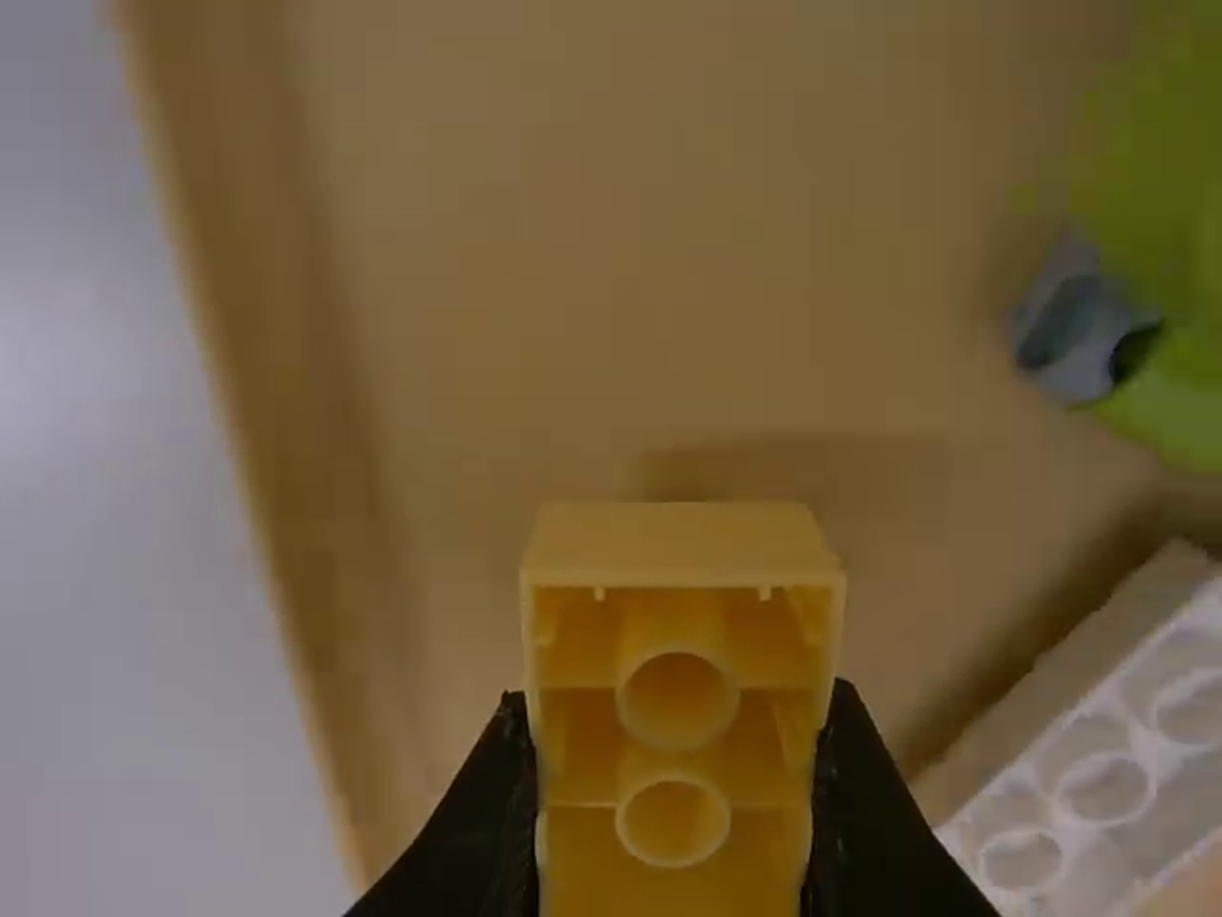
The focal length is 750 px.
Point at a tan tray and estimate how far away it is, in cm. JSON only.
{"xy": [556, 251], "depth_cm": 9.6}
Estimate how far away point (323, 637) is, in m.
0.115
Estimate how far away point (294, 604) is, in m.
0.113
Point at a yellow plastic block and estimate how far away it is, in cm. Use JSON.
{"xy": [673, 545], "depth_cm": 8.5}
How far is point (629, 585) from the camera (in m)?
0.078
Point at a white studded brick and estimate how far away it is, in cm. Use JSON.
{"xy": [1093, 780], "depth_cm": 10.6}
